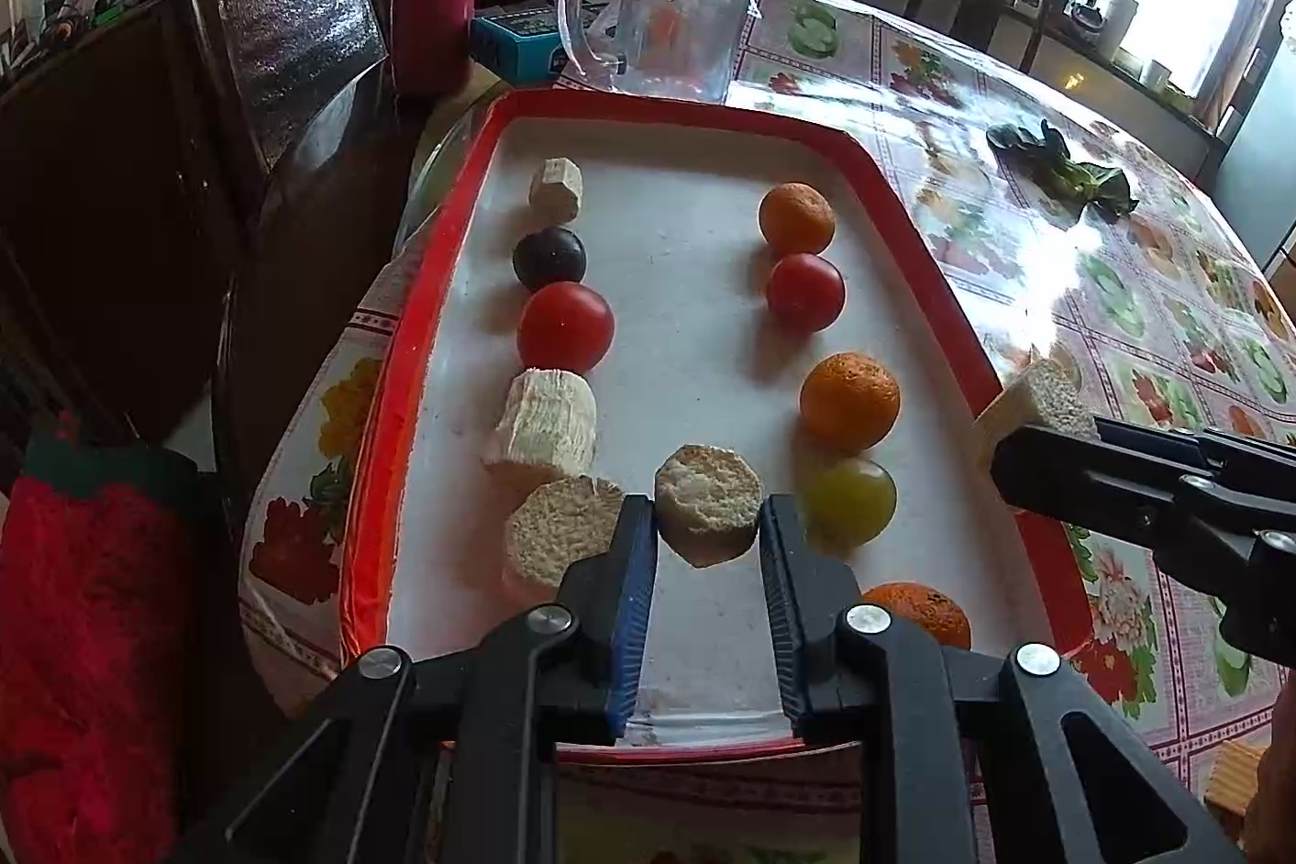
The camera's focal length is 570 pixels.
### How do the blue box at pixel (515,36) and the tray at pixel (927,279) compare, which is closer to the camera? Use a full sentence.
In the depth comparison of the blue box at pixel (515,36) and the tray at pixel (927,279), the closer one is the tray.

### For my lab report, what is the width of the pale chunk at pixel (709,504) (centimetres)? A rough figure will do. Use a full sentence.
The real-world width of the pale chunk at pixel (709,504) is close to 2 centimeters.

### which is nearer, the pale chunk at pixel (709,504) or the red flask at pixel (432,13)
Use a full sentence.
Of the pale chunk at pixel (709,504) and the red flask at pixel (432,13), the one in front from the camera's view is the pale chunk.

